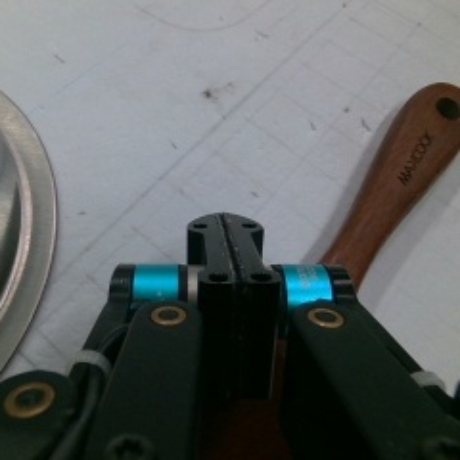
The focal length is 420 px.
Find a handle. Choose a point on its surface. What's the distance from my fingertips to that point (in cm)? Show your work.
Where the fingertips would meet: pixel (215, 257), depth ≈ 11.4 cm
Handle: pixel (432, 125), depth ≈ 14.0 cm
Ahead = object depth − fingertip depth = 14.0 − 11.4 = 2.6 cm
Right of the fingertips ≈ 7.5 cm
Down from the fingertips ≈ -4.3 cm
Distance = √(ahead² + right² + down²) = √(2.6² + 7.5² + (-4.3)²) = 9.0 cm
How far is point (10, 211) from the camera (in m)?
0.122
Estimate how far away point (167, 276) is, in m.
0.080
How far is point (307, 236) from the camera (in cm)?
13.1
